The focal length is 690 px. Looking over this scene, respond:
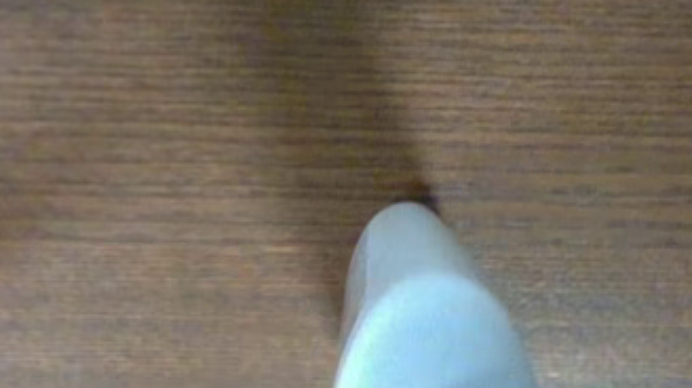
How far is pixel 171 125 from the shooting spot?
7.26 inches

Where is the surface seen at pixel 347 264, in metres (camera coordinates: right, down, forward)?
(0.000, 0.019, 0.187)

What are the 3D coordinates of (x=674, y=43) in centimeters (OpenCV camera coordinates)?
(8.6, -3.9, 17.7)

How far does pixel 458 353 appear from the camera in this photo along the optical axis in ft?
0.294

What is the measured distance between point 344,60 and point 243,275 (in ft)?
0.211

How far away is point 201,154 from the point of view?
18.5cm

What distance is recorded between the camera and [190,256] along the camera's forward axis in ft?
0.618

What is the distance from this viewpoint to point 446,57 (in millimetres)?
180

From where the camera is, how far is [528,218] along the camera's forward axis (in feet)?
0.603

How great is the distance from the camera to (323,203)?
0.608 ft

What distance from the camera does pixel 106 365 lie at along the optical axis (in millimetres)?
193

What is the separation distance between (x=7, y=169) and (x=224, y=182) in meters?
0.059

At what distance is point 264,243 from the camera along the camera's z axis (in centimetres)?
18.7

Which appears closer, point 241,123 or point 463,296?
point 463,296

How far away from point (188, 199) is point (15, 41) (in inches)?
2.40

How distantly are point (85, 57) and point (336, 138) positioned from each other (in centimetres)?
6.9

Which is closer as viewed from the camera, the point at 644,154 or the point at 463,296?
the point at 463,296

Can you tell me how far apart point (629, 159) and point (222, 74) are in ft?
0.362

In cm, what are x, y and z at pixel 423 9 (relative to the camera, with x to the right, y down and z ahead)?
(2.0, -4.8, 17.9)

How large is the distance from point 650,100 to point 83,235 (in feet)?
0.515
